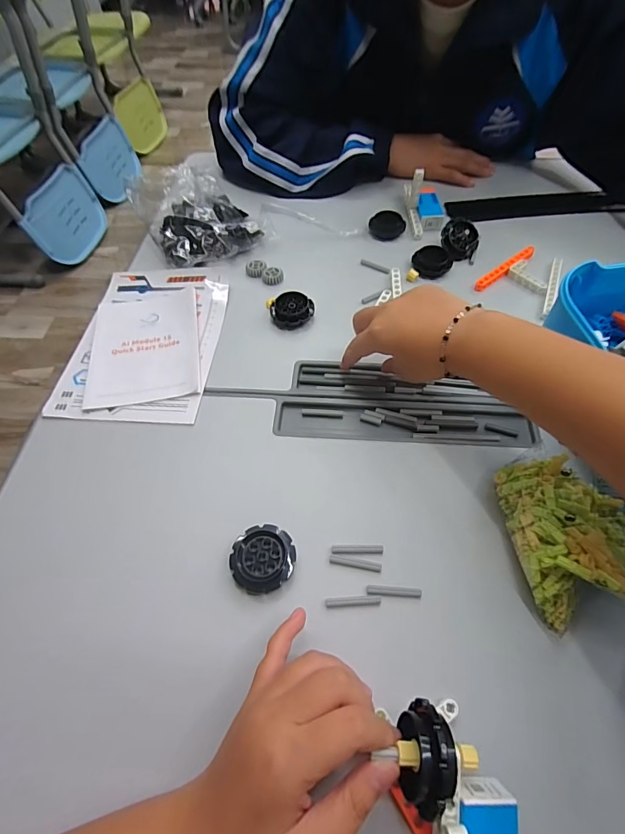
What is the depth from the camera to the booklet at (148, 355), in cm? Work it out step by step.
Edge pixels: (144, 294), (144, 404)
Actual span parallel to the image plane ≈ 11.6 cm
Span in pixels = 404 - 294 = 110 px
Focal length ≈ 410 px
Distance = focal length · actual span / span in pixels = 410 · 11.6 / 110 = 43.2 cm
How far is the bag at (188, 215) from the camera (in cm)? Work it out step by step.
Edge pixels: (168, 168), (227, 260)
Actual span parallel to the image plane ≈ 14.0 cm
Span in pixels = √((227 - 168)² + (260 - 168)²) = 109 px
Distance = focal length · actual span / span in pixels = 410 · 14.0 / 109 = 52.7 cm
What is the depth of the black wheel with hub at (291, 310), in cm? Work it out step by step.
Edge pixels: (269, 310), (315, 310)
Actual span parallel to the image plane ≈ 5.2 cm
Span in pixels = 315 - 269 = 46 px
Distance = focal length · actual span / span in pixels = 410 · 5.2 / 46 = 46.3 cm
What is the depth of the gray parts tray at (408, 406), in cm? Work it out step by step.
Edge pixels: (276, 418), (538, 430)
Actual span parallel to the image plane ≈ 25.6 cm
Span in pixels = √((538 - 276)² + (430 - 418)²) = 262 px
Distance = focal length · actual span / span in pixels = 410 · 25.6 / 262 = 40.1 cm
